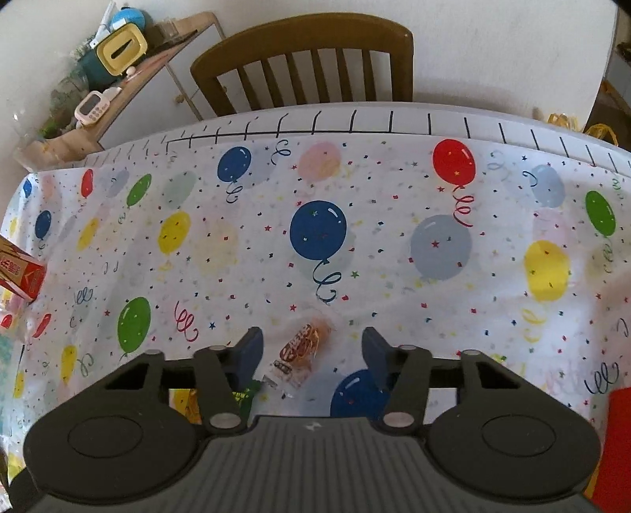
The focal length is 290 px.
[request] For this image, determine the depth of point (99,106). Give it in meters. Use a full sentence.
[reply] The distance from the camera to point (99,106) is 0.428 meters.
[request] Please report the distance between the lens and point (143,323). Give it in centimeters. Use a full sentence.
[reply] Measured from the camera, point (143,323) is 21.8 centimeters away.
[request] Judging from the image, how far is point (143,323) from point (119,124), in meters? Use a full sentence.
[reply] The distance from point (143,323) to point (119,124) is 0.466 meters.
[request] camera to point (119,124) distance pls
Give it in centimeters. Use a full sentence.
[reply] Seen from the camera, point (119,124) lies at a depth of 44.7 centimeters.
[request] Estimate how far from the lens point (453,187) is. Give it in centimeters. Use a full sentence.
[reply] Measured from the camera, point (453,187) is 20.5 centimeters away.
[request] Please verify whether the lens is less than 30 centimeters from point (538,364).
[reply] Yes.
